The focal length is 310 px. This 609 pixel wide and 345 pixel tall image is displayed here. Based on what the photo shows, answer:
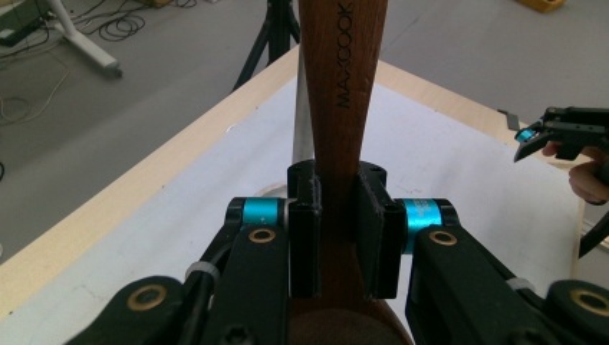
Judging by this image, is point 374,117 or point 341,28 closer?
point 341,28

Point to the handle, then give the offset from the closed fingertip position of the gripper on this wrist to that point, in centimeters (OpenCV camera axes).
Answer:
[342,86], offset (0.0, -3.0, -3.3)

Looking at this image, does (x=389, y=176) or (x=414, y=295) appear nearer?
(x=414, y=295)

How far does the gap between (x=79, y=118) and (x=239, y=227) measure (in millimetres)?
1588

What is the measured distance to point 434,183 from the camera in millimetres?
467

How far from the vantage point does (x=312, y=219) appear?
76 millimetres

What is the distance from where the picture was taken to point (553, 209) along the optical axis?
0.46 metres

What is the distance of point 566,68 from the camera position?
1872mm

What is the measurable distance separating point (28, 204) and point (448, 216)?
1.43 m

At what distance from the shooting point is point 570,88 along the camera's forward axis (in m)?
1.75

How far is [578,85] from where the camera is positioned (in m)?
1.77

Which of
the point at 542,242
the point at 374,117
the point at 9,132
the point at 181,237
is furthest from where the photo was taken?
the point at 9,132

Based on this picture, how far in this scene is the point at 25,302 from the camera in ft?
1.08

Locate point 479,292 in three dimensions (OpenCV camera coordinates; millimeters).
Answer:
(30, 21, 53)

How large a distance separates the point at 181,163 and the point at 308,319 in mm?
417

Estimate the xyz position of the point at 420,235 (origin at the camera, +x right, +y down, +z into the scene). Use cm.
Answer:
(2.6, 1.4, 7.1)

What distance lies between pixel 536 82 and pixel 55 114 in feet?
8.03

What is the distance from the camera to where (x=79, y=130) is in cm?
129.5
